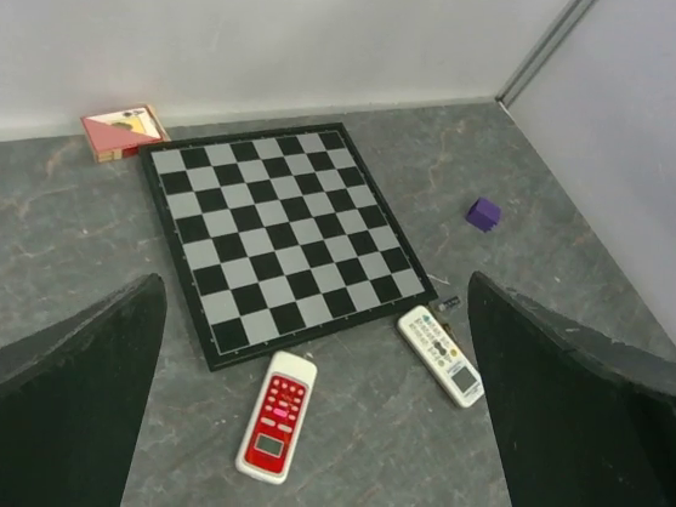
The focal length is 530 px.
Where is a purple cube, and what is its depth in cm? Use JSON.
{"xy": [482, 216], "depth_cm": 80.6}
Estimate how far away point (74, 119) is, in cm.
70.2
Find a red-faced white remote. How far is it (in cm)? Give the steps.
Position in the image: (282, 403)
Endpoints: (253, 409), (302, 426)
Span in pixels = sqrt((302 - 253)^2 + (426 - 409)^2) = 52 px
Actual span ≈ 5.4 cm
Distance from the camera = focal length * actual span / span in pixels = 530 * 5.4 / 52 = 55.0 cm
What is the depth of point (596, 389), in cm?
7.9
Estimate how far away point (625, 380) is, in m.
0.075
